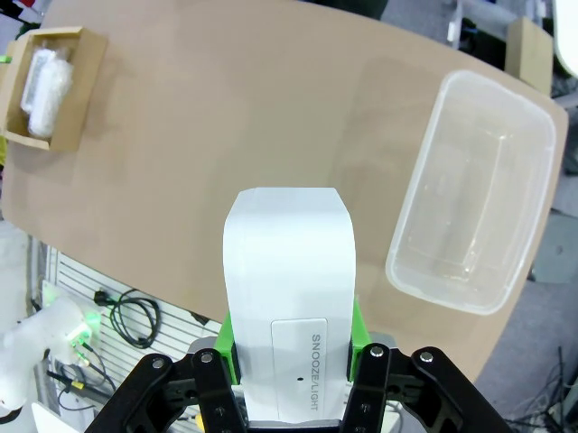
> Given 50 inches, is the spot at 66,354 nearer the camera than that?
Yes
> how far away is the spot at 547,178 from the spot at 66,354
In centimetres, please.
111.2 centimetres
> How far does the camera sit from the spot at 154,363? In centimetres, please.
9.9 centimetres
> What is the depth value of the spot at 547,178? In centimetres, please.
38.3 centimetres
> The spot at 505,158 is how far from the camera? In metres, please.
0.481 metres
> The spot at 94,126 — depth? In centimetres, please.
55.8 centimetres
